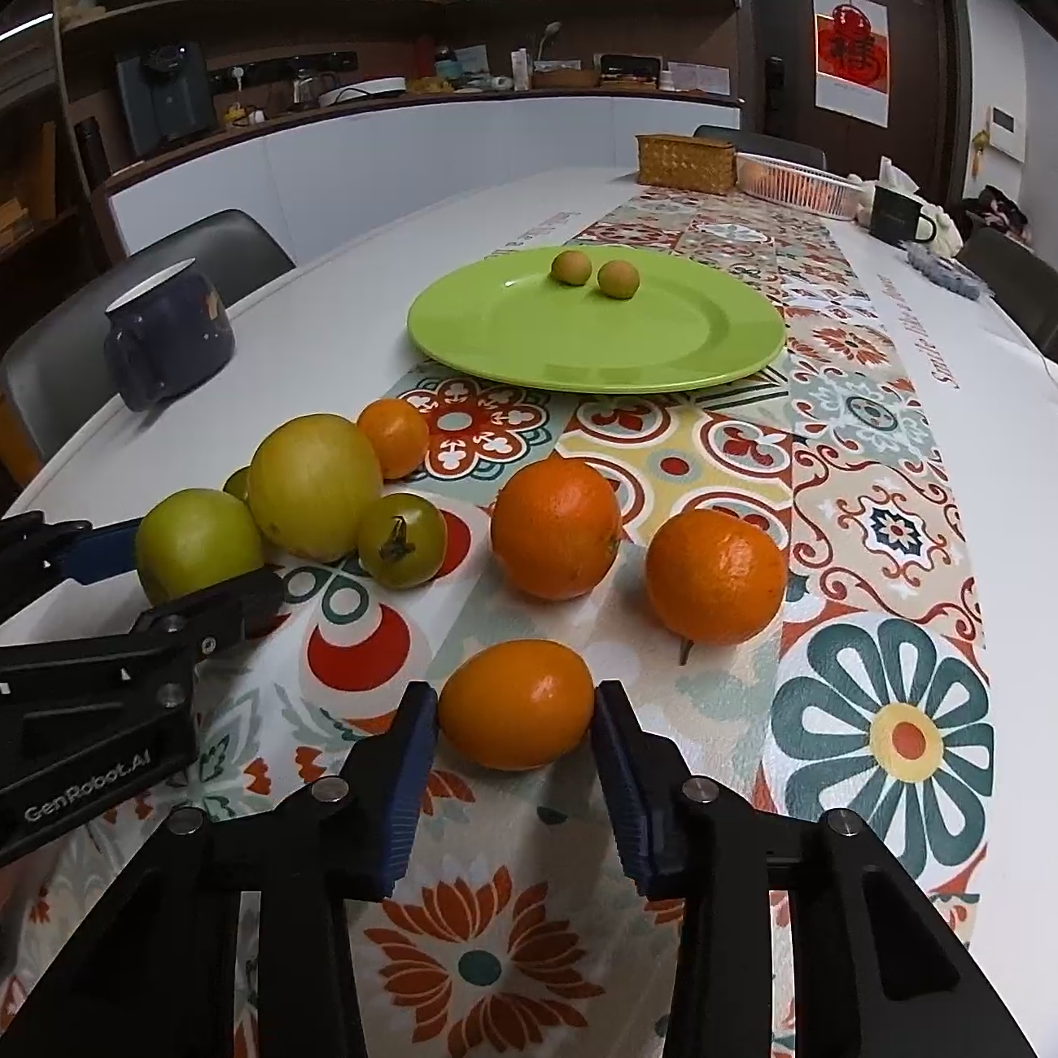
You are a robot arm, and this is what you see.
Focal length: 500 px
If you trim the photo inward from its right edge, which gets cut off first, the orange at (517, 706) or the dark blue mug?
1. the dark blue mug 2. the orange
2. the orange
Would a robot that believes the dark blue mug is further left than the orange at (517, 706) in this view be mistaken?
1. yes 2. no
2. no
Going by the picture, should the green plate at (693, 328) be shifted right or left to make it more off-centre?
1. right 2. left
1. right
